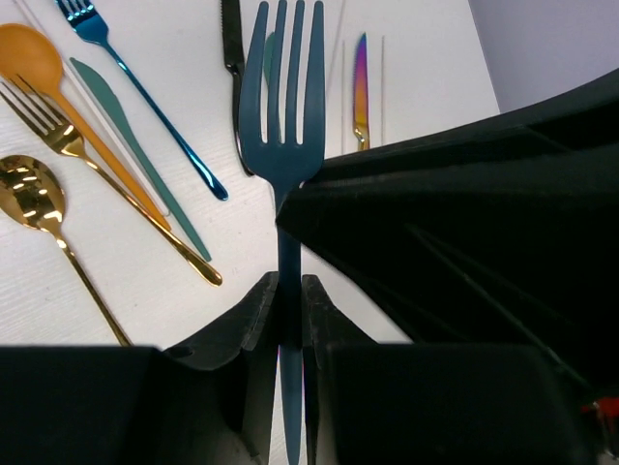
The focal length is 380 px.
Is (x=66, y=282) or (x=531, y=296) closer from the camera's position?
(x=531, y=296)

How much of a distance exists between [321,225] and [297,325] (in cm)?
4.5

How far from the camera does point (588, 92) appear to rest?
8.9cm

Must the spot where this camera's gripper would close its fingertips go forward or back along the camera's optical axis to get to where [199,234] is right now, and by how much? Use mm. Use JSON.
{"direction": "forward", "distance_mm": 180}

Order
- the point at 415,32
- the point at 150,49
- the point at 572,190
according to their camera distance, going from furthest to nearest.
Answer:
the point at 415,32
the point at 150,49
the point at 572,190

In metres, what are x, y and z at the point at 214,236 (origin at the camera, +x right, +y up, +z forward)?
(-0.081, 0.001, 0.336)

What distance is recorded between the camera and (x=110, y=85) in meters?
0.296

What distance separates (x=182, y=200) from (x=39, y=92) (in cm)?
12.5

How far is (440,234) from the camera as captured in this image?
79 millimetres

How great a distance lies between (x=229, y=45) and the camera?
0.342 m

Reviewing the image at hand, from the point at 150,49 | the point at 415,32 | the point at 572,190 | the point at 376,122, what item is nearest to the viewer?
the point at 572,190

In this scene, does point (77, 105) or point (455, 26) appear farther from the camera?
point (455, 26)

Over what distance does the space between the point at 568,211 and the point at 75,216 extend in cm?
31.0

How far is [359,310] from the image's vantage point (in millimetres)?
414

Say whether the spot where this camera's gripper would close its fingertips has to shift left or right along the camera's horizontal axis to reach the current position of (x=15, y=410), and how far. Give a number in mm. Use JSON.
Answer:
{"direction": "left", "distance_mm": 18}

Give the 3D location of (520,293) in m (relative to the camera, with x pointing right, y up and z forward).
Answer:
(0.044, -0.011, 0.076)

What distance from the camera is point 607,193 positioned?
6.2 centimetres

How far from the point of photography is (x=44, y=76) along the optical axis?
0.267 m

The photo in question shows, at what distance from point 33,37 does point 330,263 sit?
0.962ft

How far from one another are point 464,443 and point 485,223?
0.178 feet

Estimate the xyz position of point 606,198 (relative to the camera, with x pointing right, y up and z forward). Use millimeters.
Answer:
(50, 7, 62)

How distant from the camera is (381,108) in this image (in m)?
0.435

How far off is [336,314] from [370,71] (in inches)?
15.57

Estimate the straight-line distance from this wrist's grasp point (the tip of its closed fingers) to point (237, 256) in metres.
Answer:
0.205

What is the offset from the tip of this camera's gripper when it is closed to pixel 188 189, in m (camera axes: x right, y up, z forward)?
(-0.096, 0.059, 0.176)

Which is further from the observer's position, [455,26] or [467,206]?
[455,26]

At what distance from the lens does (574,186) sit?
6.5 centimetres
